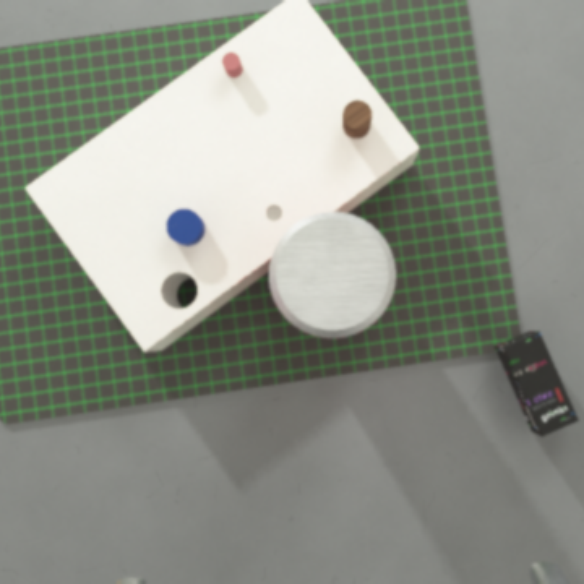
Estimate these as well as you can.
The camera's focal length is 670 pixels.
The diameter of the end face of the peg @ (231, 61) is 1 cm.
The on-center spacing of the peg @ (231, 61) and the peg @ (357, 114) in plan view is 9 cm.
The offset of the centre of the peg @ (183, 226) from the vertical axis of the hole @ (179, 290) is 4 cm.
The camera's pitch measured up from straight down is 5 degrees.
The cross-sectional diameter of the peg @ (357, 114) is 2 cm.
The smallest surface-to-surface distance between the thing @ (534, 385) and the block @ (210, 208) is 14 cm.
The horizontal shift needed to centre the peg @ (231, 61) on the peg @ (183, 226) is 11 cm.
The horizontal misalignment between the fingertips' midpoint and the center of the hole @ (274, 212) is 14 cm.
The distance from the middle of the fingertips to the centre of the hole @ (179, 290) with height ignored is 13 cm.
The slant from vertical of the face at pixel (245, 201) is 90 degrees.
